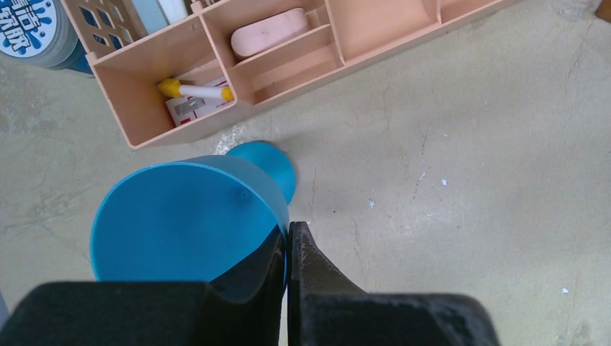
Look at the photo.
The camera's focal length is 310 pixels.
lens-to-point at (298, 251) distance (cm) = 10.6
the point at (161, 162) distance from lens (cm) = 30.5
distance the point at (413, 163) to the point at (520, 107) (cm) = 10.9
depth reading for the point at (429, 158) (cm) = 29.2
